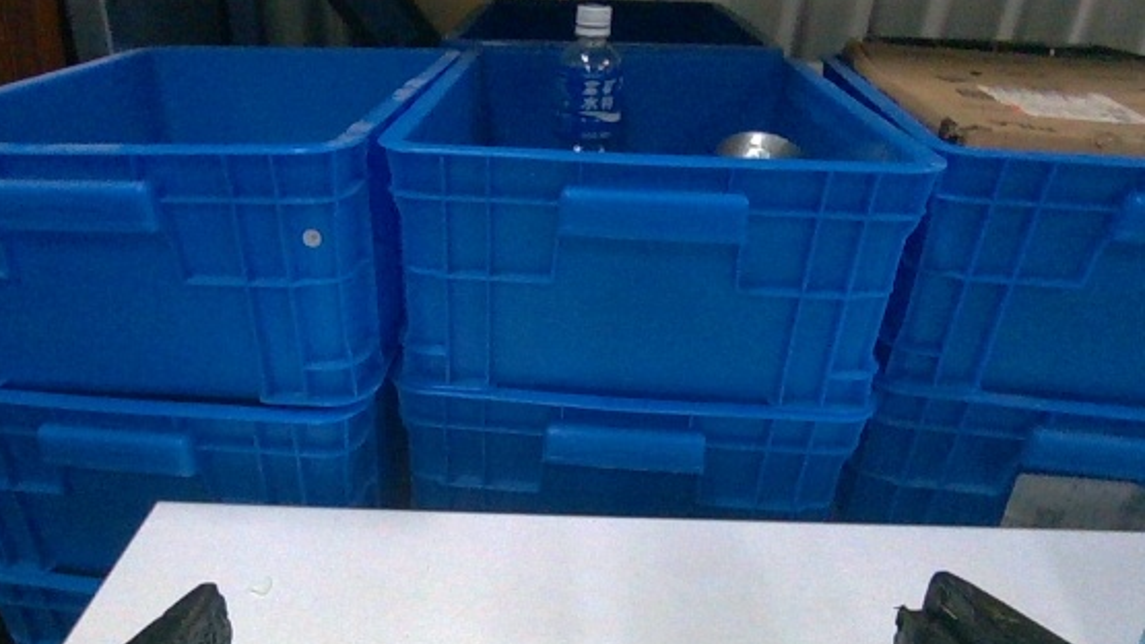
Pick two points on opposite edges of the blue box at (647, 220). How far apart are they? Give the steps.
Real span ~ 29.1 cm
Opposite edges: (402, 210), (909, 232)
Span in pixels = sqrt((909 - 402)**2 + (232 - 210)**2) = 507 px
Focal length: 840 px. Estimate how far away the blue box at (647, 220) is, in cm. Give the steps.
Depth = focal length * real span / span in pixels = 840 * 29.1 / 507 = 48.2 cm
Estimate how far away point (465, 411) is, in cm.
55.4
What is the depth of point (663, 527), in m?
0.511
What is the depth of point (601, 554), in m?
0.490
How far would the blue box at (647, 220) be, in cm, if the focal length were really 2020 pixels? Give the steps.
Depth = focal length * real span / span in pixels = 2020 * 29.1 / 507 = 115.9 cm
